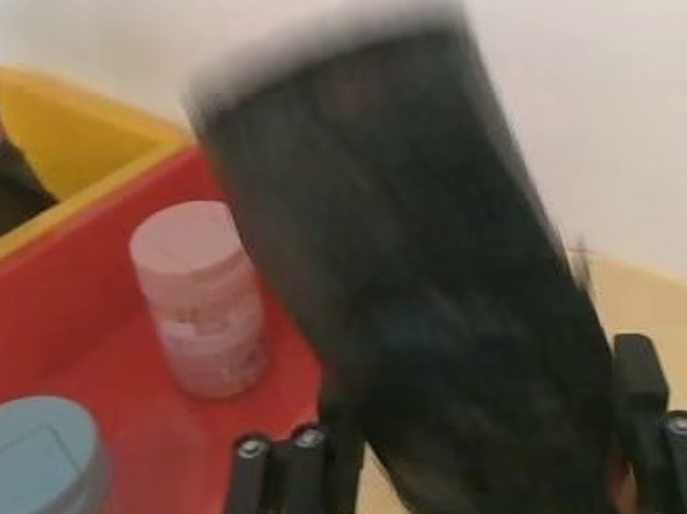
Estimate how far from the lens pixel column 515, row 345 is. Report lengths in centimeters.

14.5 cm.

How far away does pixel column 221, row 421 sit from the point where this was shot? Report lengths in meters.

I'd say 0.382 m.

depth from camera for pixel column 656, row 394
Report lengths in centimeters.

15.1 cm.

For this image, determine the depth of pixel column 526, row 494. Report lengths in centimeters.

Its depth is about 14.9 cm.

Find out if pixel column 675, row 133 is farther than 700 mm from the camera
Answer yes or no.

No

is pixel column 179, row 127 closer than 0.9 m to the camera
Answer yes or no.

Yes

